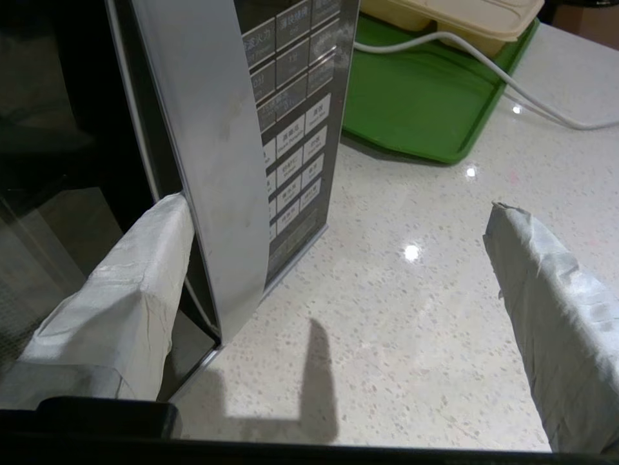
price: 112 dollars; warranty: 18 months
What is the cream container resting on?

The cream container is on the green tray.

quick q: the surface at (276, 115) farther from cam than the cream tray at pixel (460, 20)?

no

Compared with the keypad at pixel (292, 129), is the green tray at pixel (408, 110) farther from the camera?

yes

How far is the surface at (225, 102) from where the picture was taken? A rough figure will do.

13 centimetres

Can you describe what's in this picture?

A gripper with two white-wrapped fingers is at the door of a microwave-like appliance on a speckled pale counter, with a green tray and a white cable behind it.

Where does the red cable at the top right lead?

The cable is white, not red.

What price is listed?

112 dollars

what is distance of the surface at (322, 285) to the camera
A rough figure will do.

32 centimetres

